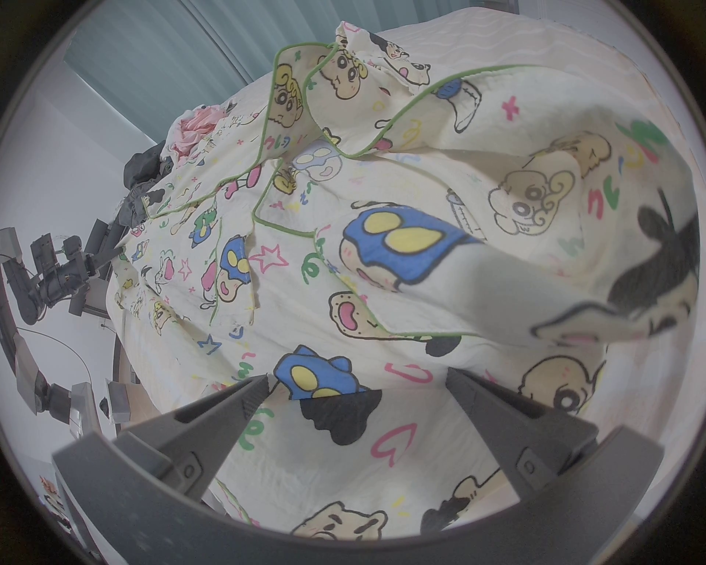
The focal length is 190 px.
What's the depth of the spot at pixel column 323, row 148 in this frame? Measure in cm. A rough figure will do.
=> 14 centimetres
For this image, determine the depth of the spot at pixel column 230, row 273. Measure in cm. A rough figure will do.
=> 12 centimetres
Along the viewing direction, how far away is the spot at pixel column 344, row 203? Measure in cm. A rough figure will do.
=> 10 centimetres
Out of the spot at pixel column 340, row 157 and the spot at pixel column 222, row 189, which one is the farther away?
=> the spot at pixel column 222, row 189
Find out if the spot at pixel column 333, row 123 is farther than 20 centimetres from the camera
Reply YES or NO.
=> NO
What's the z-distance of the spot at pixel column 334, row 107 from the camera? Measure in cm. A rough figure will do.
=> 11 centimetres
